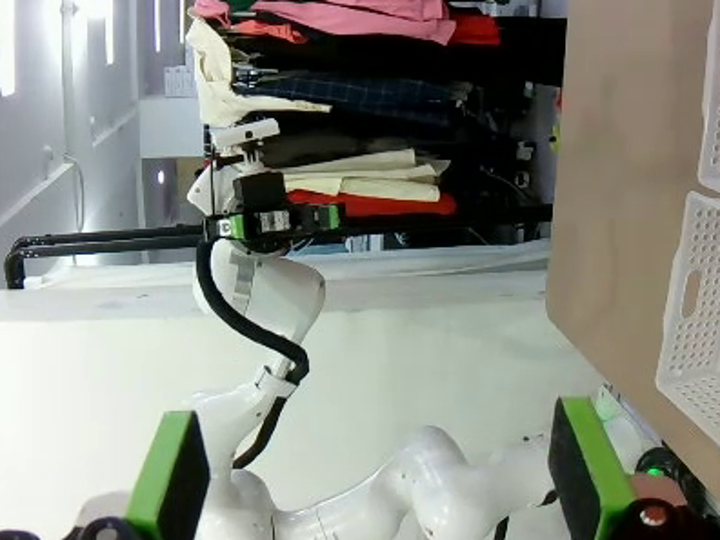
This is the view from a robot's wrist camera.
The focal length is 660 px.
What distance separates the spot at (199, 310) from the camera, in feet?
In camera coordinates, the spot at (199, 310) has a depth of 7 feet.
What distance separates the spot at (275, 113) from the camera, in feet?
In camera coordinates, the spot at (275, 113) has a depth of 6 feet.
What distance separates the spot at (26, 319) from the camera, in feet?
In camera coordinates, the spot at (26, 319) has a depth of 6 feet.
